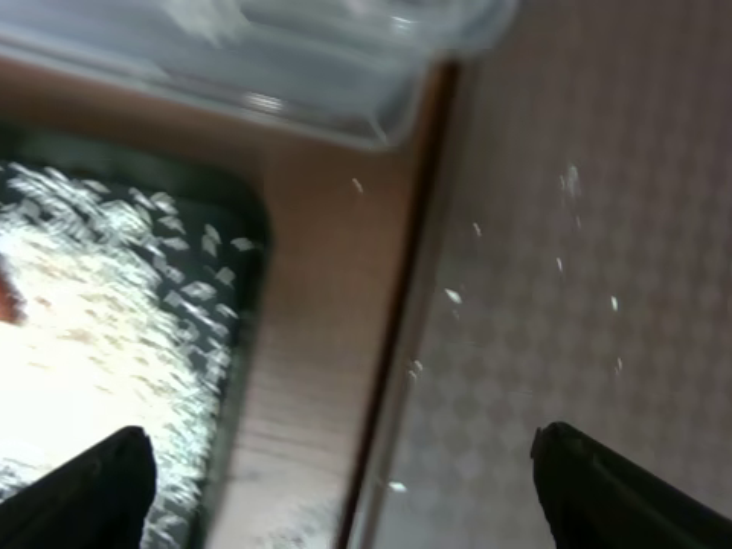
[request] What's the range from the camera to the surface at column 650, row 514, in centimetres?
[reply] Roughly 6.4 centimetres from the viewpoint.
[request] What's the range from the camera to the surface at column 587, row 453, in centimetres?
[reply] Roughly 8.0 centimetres from the viewpoint.
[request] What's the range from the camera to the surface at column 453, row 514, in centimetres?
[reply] Roughly 23.6 centimetres from the viewpoint.
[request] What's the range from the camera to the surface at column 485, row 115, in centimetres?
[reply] Roughly 23.9 centimetres from the viewpoint.
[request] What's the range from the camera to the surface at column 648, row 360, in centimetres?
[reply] Roughly 25.6 centimetres from the viewpoint.
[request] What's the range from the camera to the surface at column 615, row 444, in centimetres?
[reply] Roughly 25.2 centimetres from the viewpoint.
